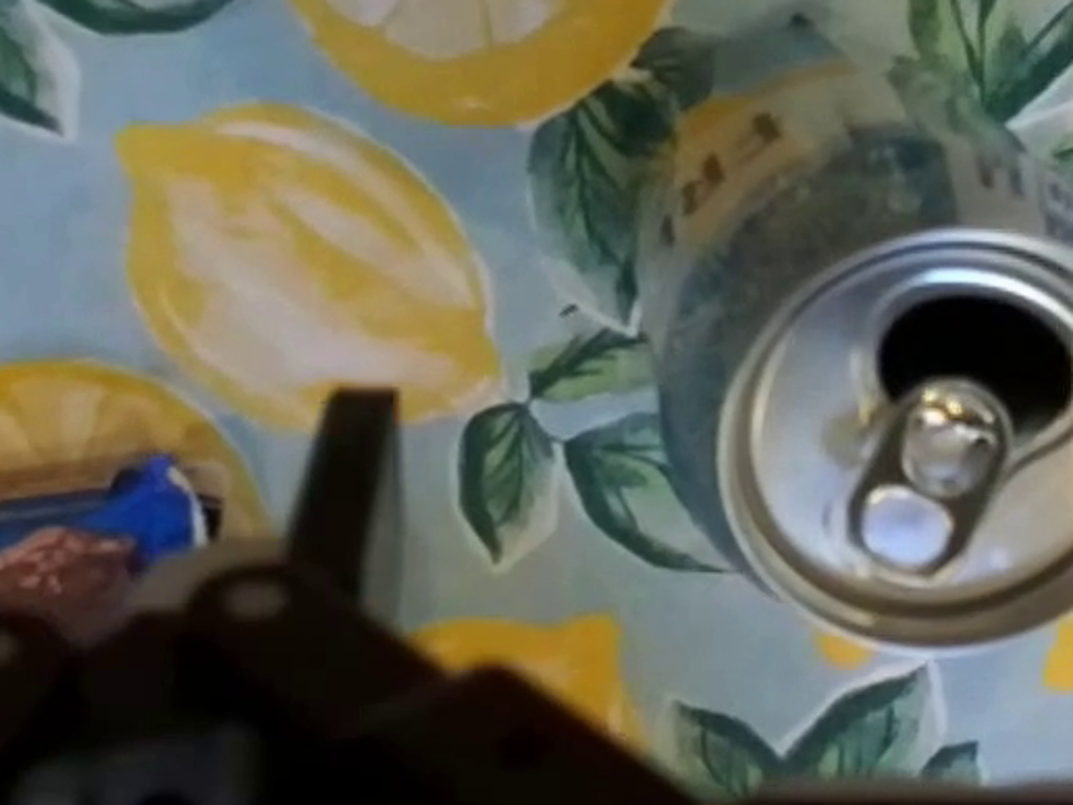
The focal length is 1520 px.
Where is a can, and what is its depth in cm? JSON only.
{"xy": [909, 313], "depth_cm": 17.5}
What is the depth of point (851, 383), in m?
0.176
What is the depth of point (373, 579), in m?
0.131
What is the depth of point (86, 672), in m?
0.112
